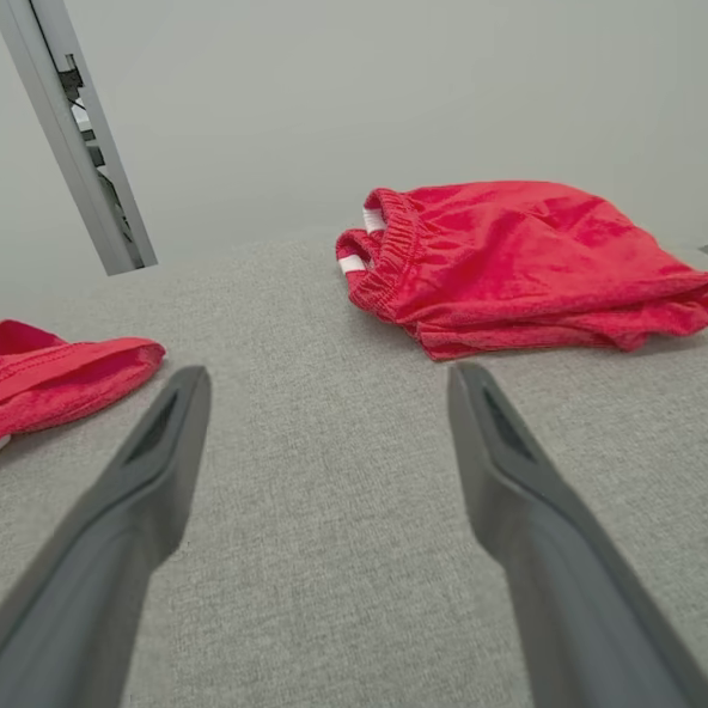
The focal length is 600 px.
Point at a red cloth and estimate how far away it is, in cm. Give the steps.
Location: (505, 263)
Opposite edges: (346, 277), (675, 260)
Size in the image = sqrt((675 - 346)^2 + (277 - 260)^2) = 329 px
Actual size ≈ 16.4 cm
Depth = focal length * actual size / size in the image = 600 * 16.4 / 329 = 29.9 cm
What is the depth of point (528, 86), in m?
0.76
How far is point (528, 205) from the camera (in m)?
0.35
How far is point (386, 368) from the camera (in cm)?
28.7
